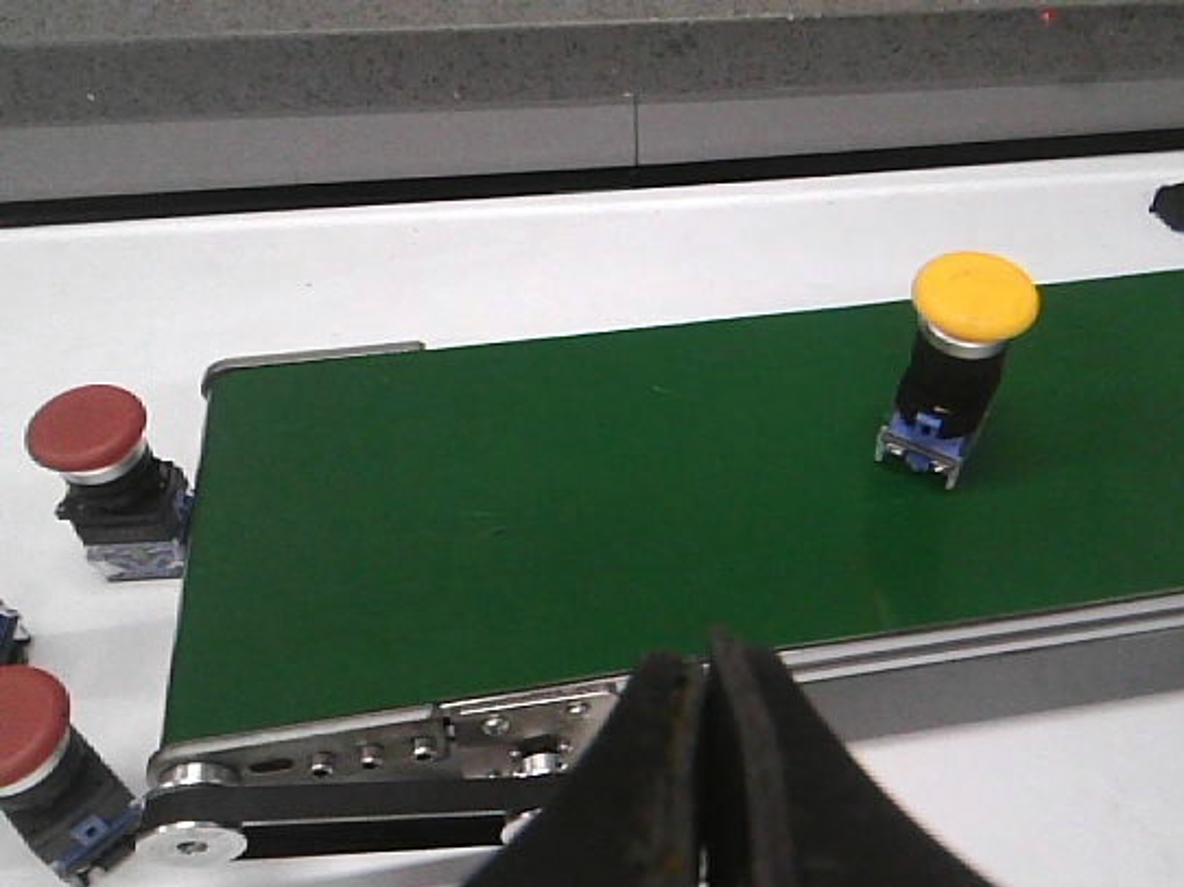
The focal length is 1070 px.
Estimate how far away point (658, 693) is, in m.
0.105
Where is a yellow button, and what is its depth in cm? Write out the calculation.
Location: (973, 296)
Edges: (914, 297), (1038, 297)
Apparent span = 1038 - 914 = 124 px
True span ≈ 3.6 cm
Depth = focal length * true span / apparent span = 1070 * 3.6 / 124 = 31.1 cm
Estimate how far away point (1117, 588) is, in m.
0.346
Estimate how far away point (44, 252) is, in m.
0.528
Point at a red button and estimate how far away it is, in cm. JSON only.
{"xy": [90, 427], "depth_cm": 36.5}
